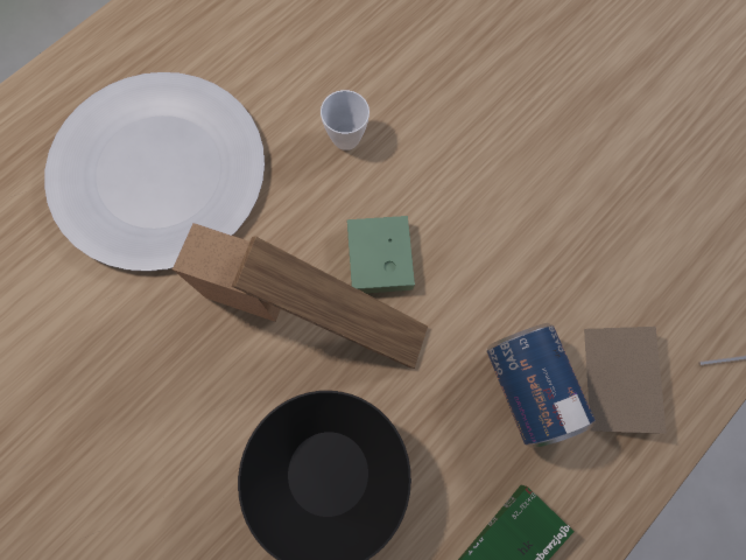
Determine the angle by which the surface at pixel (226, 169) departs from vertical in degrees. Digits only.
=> 73
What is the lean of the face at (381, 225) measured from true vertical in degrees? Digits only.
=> 90
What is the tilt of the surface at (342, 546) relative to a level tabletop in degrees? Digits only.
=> 57
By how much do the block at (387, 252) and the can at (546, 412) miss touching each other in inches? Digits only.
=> 4.0
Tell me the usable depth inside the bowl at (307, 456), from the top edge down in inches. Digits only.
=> 2.3
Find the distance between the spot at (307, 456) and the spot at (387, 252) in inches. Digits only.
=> 9.2
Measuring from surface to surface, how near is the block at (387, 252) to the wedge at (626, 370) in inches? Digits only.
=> 7.8
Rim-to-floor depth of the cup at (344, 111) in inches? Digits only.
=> 2.2
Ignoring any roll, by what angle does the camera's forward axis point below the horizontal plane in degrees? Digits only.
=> 75
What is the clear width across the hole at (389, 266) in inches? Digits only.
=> 0.5
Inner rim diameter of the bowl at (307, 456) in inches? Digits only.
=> 6.2
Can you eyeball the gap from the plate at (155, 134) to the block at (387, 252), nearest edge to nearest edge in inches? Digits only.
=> 4.3
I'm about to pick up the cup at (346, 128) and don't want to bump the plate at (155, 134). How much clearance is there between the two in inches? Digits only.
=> 3.1
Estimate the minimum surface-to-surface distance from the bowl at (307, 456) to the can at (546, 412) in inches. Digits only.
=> 4.7
